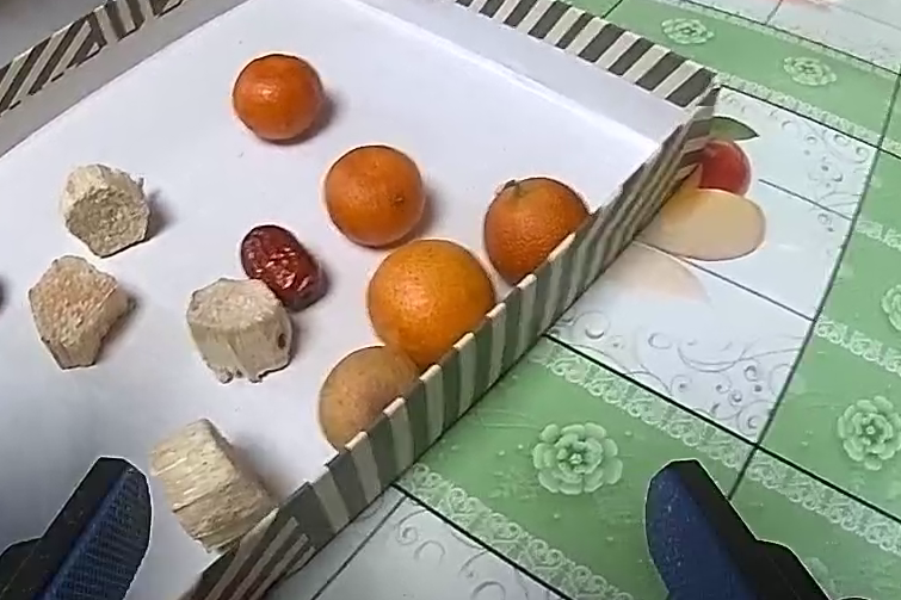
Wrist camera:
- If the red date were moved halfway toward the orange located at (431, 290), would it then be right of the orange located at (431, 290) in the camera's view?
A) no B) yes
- A
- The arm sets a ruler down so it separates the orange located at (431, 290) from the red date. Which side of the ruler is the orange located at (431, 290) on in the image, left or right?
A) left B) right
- B
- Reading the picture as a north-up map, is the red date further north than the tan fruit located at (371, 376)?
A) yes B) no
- A
